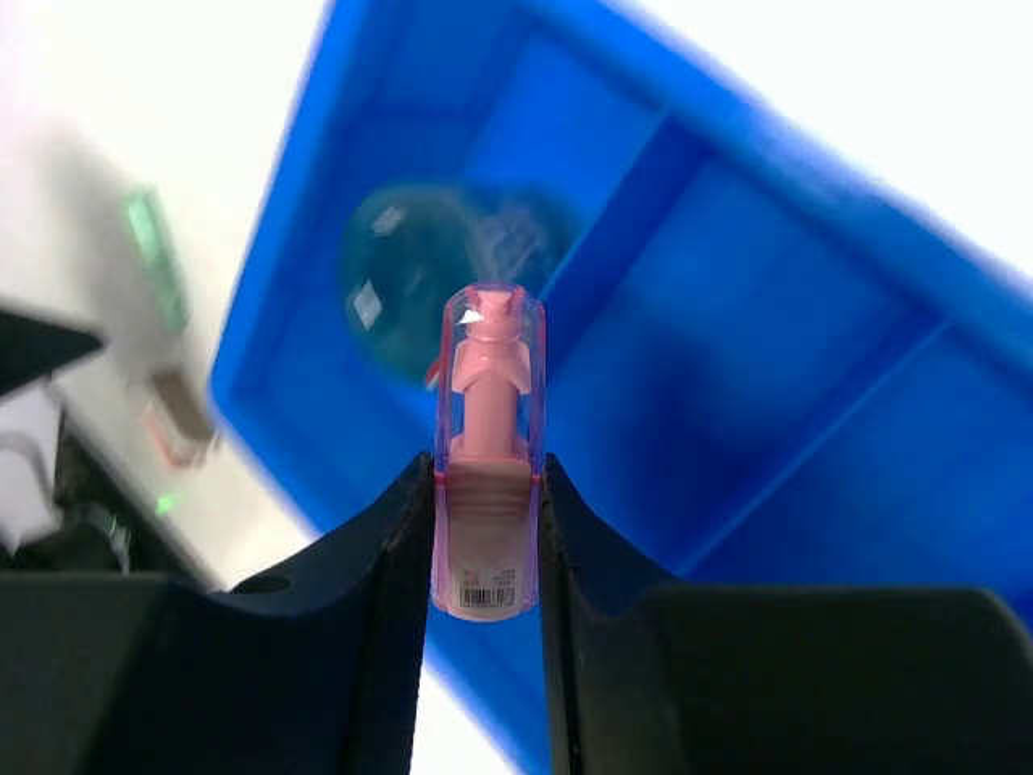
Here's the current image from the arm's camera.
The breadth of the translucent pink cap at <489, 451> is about 24 mm.
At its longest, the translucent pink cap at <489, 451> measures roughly 78 mm.
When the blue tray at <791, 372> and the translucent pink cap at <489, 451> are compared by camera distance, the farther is the blue tray.
